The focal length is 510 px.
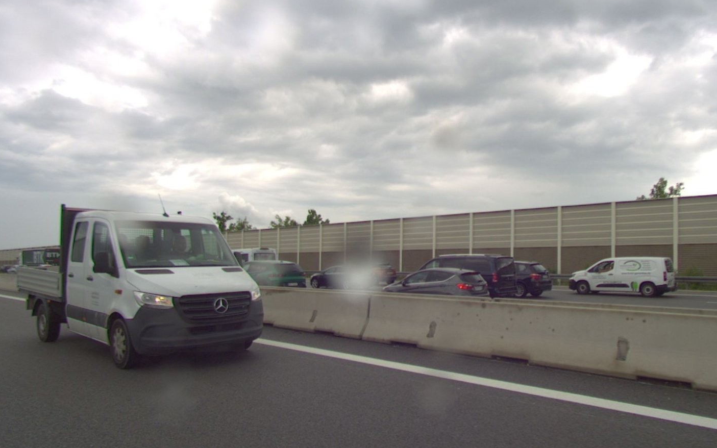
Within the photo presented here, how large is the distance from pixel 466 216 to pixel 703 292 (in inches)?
858

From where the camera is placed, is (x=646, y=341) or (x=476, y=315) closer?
(x=646, y=341)

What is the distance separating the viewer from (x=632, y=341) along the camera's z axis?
19.5 feet

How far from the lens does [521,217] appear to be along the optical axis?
4015 cm

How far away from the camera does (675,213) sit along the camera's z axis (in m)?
32.1

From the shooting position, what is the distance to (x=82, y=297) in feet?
29.8

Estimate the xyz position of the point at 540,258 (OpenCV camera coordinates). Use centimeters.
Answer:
(1420, 258, 3853)

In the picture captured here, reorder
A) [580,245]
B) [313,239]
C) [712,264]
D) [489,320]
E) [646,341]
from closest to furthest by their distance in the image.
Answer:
1. [646,341]
2. [489,320]
3. [712,264]
4. [580,245]
5. [313,239]

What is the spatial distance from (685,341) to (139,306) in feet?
27.8

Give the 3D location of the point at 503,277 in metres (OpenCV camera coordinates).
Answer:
(5.50, 1.96, 18.78)

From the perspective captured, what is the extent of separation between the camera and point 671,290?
21.1m

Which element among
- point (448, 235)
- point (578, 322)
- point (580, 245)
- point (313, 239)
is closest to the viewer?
point (578, 322)

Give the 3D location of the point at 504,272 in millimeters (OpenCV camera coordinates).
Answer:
(5576, 1806, 18921)

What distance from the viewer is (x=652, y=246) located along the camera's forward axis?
108 ft

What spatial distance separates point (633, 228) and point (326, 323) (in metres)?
31.1

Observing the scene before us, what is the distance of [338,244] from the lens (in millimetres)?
55774

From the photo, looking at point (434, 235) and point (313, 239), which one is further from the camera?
point (313, 239)

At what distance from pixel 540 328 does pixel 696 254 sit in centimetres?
3074

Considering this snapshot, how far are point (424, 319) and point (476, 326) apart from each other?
1007 mm

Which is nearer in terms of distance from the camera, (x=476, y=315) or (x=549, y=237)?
(x=476, y=315)

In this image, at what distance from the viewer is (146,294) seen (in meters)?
9.39

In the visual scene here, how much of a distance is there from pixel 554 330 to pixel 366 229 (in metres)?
46.1

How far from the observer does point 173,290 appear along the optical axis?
10.1m
